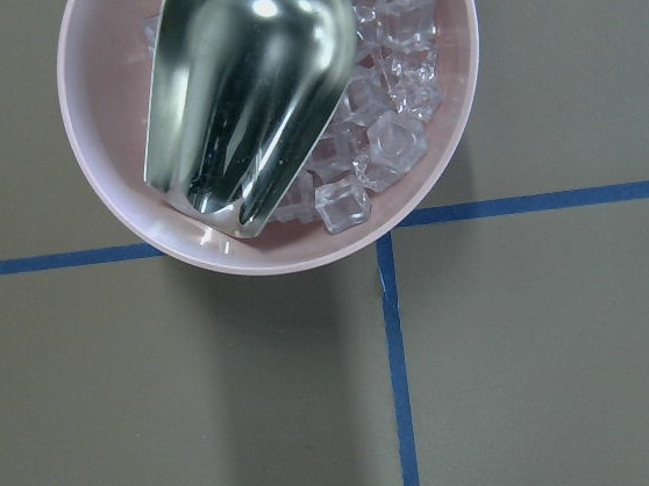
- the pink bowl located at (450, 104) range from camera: 262 millimeters.
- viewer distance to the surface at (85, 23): 269 millimeters.
